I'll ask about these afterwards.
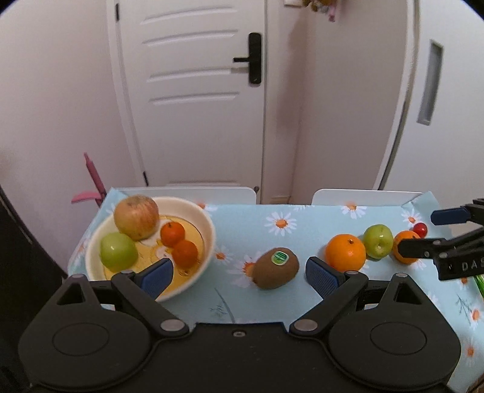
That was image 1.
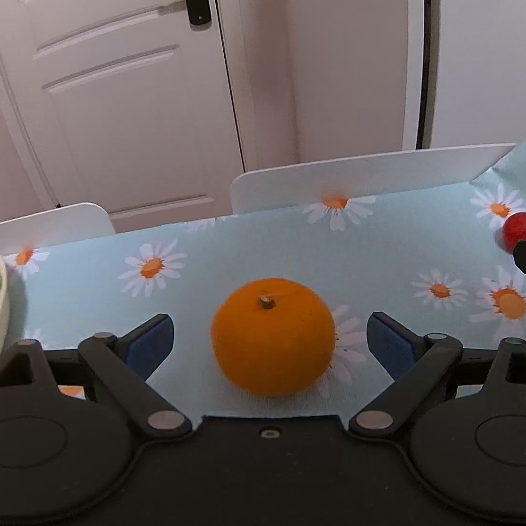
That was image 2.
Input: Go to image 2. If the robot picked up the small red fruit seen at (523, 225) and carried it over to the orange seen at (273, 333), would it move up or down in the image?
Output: down
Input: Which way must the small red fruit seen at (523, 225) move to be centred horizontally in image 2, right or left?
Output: left
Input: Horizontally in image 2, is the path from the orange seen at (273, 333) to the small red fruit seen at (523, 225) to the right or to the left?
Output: right
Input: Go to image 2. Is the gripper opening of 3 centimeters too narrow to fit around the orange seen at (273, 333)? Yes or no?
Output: yes
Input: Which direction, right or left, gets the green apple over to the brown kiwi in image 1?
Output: left
